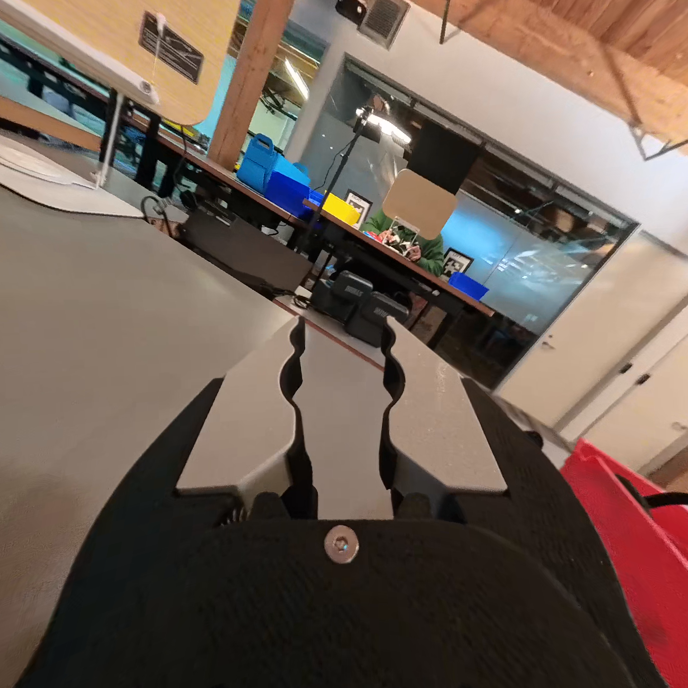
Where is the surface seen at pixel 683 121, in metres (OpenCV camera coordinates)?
(3.208, -2.102, 2.724)

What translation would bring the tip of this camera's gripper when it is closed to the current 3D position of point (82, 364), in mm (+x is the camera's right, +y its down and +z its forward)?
(-162, 26, 27)

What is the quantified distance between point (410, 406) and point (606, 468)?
207 millimetres

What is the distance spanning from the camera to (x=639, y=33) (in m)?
2.47

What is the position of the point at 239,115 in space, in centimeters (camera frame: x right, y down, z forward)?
(-86.7, -189.3, 239.5)

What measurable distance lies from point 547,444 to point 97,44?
2.972 ft

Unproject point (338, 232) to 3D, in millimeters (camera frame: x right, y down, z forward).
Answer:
(-32, -638, 1645)

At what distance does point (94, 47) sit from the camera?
34.5 cm

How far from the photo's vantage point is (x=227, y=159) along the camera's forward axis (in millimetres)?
2527

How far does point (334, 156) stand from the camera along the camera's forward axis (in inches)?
142.88

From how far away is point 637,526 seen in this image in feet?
0.51

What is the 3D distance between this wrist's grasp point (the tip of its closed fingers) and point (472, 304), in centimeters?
154.4

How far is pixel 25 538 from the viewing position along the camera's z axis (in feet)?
0.35

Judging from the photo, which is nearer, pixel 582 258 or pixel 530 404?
pixel 582 258

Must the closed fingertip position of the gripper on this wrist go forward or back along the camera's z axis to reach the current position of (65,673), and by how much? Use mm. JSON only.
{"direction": "back", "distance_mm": 114}

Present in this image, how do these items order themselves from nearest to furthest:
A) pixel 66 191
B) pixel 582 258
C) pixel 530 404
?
pixel 66 191 → pixel 582 258 → pixel 530 404

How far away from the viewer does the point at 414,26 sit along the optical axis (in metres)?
3.02

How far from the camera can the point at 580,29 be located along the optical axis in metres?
2.71

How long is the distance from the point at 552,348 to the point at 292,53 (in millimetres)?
4779

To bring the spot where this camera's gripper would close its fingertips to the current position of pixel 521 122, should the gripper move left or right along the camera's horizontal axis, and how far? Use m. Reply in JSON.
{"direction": "right", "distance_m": 1.875}

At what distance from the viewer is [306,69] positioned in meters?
3.49

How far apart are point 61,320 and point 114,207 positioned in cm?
32.5

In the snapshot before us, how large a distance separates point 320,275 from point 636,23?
338.7 cm

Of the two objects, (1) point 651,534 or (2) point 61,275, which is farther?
(2) point 61,275

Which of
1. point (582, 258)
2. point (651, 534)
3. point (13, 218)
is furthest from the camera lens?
point (582, 258)

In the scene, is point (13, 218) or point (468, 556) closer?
point (468, 556)

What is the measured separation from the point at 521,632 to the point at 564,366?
178.96 inches
